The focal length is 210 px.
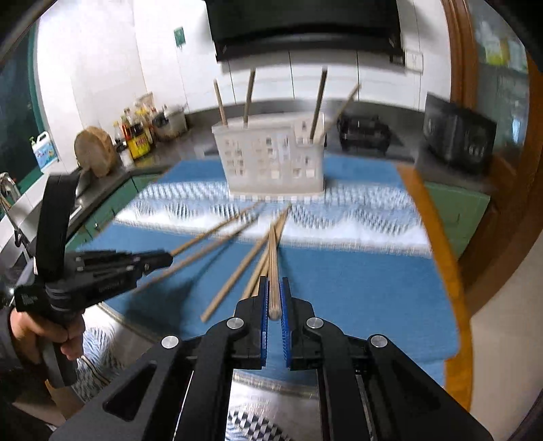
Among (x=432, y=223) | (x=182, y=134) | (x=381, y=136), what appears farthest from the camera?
(x=182, y=134)

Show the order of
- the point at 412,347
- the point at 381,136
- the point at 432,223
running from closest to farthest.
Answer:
the point at 412,347
the point at 432,223
the point at 381,136

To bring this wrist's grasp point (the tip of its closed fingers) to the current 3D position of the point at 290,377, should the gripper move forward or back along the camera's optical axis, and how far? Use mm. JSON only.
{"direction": "forward", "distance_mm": 40}

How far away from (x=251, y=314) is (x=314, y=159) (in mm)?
301

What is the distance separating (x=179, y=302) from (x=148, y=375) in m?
0.219

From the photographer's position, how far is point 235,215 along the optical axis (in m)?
0.368

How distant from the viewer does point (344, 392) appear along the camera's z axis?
0.045m

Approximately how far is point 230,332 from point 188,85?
1.359m

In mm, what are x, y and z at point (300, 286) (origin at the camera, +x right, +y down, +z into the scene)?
(36, 67, 246)

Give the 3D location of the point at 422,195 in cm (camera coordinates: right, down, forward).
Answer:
(33.1, -7.7, 36.3)

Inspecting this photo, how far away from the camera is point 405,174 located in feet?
1.424

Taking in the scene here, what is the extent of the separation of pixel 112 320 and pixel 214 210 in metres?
0.273

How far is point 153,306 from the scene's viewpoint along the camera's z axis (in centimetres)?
24.5

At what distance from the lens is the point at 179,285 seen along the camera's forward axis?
0.268 meters

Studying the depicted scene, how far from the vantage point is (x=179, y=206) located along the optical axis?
421mm

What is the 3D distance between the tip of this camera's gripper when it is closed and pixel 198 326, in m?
0.148

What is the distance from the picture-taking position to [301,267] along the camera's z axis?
26.7 cm

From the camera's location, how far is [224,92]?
37.99 inches

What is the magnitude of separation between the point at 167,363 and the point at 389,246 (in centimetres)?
29.7

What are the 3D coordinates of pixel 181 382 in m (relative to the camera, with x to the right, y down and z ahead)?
(-0.032, 0.055, 0.056)

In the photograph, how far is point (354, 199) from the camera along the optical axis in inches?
14.08

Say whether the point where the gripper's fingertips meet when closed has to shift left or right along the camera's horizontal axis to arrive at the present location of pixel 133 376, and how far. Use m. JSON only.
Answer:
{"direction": "left", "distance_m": 0.046}

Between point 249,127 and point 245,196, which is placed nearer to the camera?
point 249,127

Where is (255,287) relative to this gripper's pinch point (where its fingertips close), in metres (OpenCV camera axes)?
(-0.020, 0.033, 0.121)

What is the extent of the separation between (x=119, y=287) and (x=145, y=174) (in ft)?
2.863

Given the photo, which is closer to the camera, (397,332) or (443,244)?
(397,332)

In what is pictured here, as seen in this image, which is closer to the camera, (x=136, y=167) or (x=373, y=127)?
(x=373, y=127)
